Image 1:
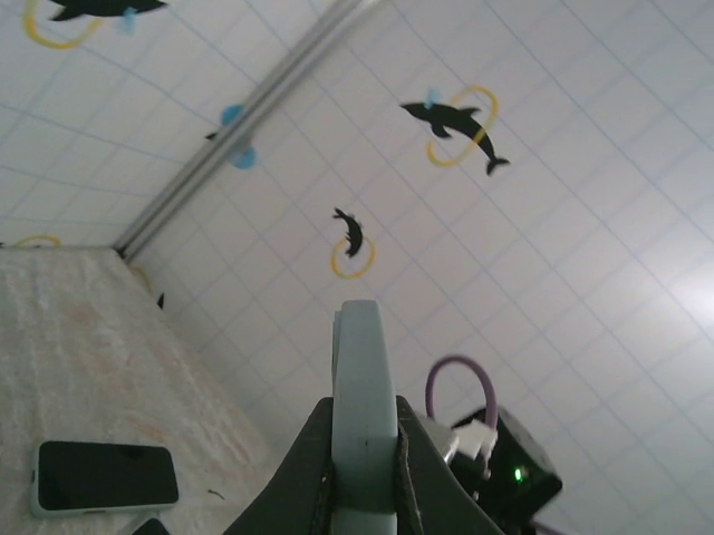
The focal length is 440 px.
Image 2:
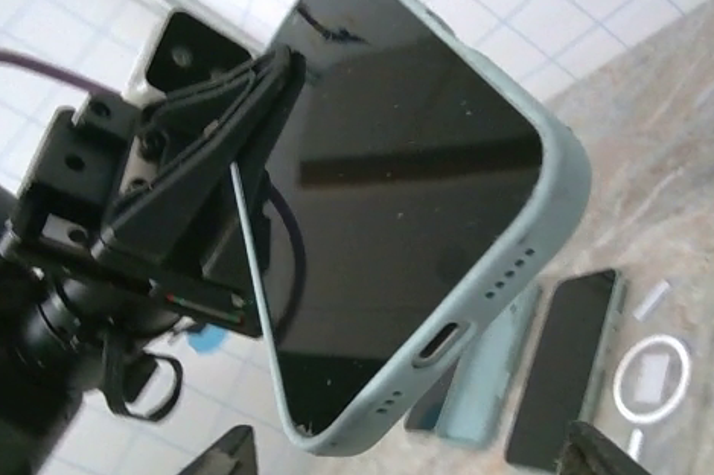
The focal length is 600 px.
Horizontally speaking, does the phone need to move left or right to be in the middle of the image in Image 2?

left

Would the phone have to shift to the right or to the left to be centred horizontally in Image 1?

right

